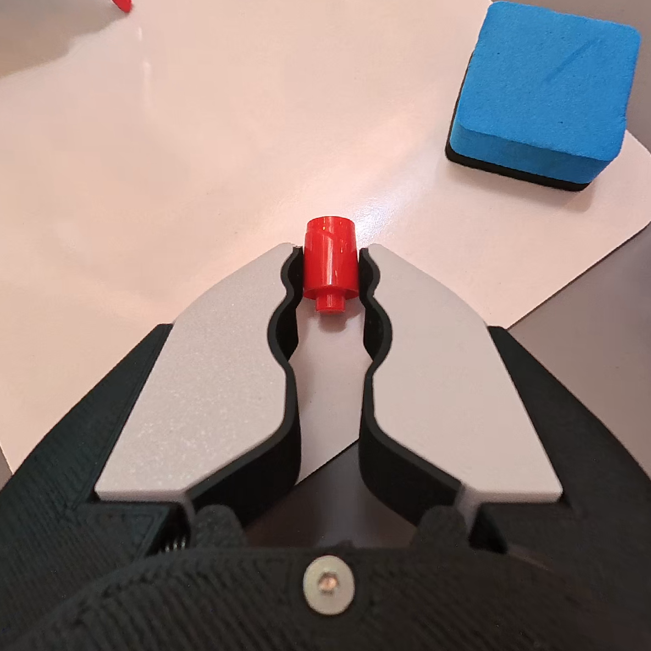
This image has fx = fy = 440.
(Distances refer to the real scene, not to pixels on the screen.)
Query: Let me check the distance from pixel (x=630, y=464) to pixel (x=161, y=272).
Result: 138 mm
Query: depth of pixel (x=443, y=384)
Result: 82 mm
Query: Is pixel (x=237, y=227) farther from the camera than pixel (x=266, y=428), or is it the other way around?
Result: pixel (x=237, y=227)
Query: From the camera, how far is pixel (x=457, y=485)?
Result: 67 mm
